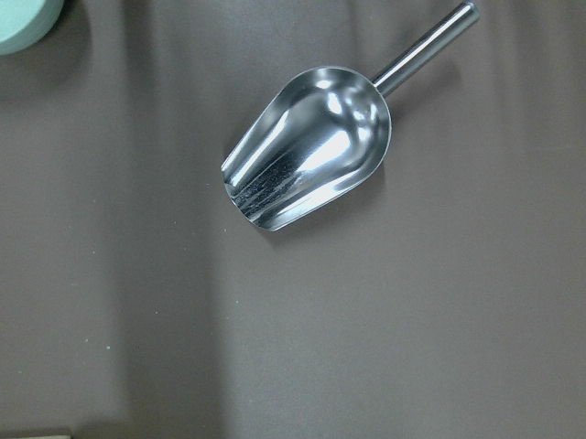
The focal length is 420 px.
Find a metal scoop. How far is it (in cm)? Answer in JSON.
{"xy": [318, 141], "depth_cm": 33.9}
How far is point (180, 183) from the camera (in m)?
0.36
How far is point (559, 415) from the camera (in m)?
0.37
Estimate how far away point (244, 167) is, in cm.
34.6
